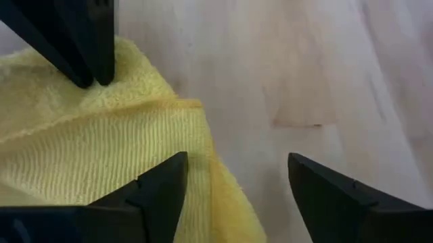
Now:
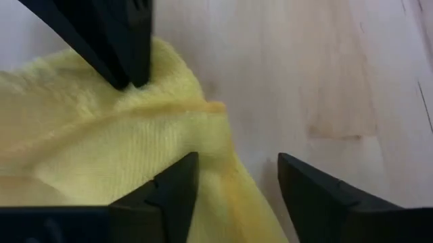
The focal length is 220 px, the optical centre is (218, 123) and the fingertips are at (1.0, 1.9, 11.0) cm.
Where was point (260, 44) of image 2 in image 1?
[224, 44]
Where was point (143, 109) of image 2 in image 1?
[111, 107]
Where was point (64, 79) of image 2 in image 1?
[21, 79]
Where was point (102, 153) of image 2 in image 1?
[70, 151]
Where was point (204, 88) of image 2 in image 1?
[172, 85]
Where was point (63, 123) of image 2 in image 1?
[23, 123]
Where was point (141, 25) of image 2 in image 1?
[101, 21]
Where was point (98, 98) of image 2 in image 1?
[60, 97]
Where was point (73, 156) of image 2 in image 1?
[39, 156]
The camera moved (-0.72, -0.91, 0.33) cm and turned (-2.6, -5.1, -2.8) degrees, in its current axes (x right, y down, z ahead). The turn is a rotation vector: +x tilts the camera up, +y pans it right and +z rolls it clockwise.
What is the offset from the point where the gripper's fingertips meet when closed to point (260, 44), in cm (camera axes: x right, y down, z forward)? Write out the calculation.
Same point in image 1: (224, 44)
Lens distortion: small
Corrected for the turn = (224, 44) rotated by (2.6, 5.1, 2.8) degrees = (248, 33)
Shift in x = 248 − 260 = -12 px
Pixels from centre = 248 − 218 = 30 px
Depth = (focal length × move right − pixels from centre × move ahead) ÷ shift = (220 × (-0.72) − 30 × 0.33) ÷ (-12) = (-158.4 − 9.9) ÷ (-12) = -168.3 ÷ (-12) = 14.0 cm
Right of the camera = (x − centre x) × depth ÷ focal length = (260 − 218) × 14.0 ÷ 220 = 2.7 cm
Down from the camera = (y − centre y) × depth ÷ focal length = (44 − 123) × 14.0 ÷ 220 = -5.0 cm
Offset = (right, down, depth) − fingertips = (2.7, -5.0, 14.0) − (1.0, 1.9, 11.0) = (1.7, -6.9, 3.0) cm
Between the fingers? no
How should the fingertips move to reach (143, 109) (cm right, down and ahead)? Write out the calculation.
Same point in image 1: (111, 107)
Lens distortion: small
Corrected for the turn = (111, 107) rotated by (2.6, 5.1, 2.8) degrees = (135, 93)
Shift in y = 93 − 109 = -16 px
Pixels from centre = 93 − 123 = -30 px
Depth = (focal length × move down − pixels from centre × move ahead) ÷ shift = (220 × (-0.91) − (-30) × 0.33) ÷ (-16) = (-200.2 − (-9.9)) ÷ (-16) = -190.3 ÷ (-16) = 11.9 cm
Right of the camera = (x − centre x) × depth ÷ focal length = (143 − 218) × 11.9 ÷ 220 = -4.1 cm
Down from the camera = (y − centre y) × depth ÷ focal length = (109 − 123) × 11.9 ÷ 220 = -0.8 cm
Offset = (right, down, depth) − fingertips = (-4.1, -0.8, 11.9) − (1.0, 1.9, 11.0) = (-5.1, -2.7, 0.9) cm
Between the fingers? no
